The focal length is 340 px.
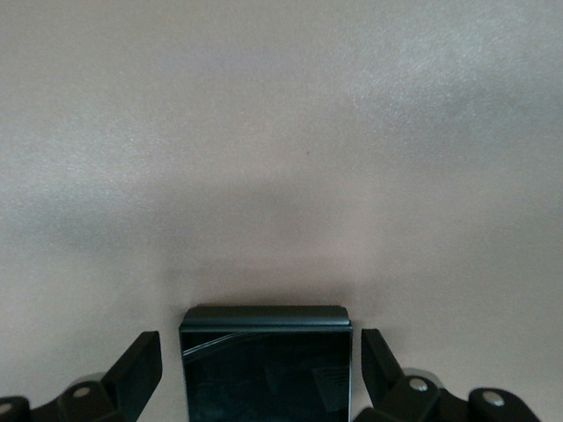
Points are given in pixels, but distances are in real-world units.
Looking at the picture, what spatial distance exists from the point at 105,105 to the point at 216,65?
50mm

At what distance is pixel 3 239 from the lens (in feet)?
0.50

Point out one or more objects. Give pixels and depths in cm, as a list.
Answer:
- phone (265, 360): 14.2 cm

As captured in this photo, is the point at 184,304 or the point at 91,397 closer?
the point at 91,397

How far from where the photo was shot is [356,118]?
0.14 metres

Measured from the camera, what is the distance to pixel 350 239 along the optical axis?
5.85 inches

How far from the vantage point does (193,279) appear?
154 millimetres

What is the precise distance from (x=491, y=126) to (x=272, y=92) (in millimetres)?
91

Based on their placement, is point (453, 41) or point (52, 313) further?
point (52, 313)

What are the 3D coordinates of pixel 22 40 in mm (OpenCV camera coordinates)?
(-106, -70, 137)

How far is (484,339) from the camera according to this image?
155 millimetres

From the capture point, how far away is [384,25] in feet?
0.44

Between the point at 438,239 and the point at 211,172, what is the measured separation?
4.02 inches

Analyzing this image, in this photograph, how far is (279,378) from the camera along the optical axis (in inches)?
5.65

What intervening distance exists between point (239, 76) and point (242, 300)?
97mm

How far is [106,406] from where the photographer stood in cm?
9.4

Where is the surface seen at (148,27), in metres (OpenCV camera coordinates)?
(-0.054, -0.074, 0.135)
